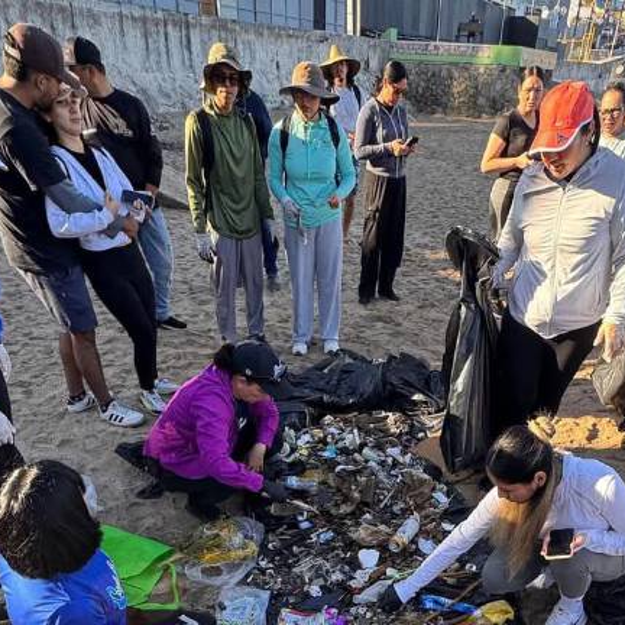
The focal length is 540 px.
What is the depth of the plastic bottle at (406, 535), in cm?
273.8
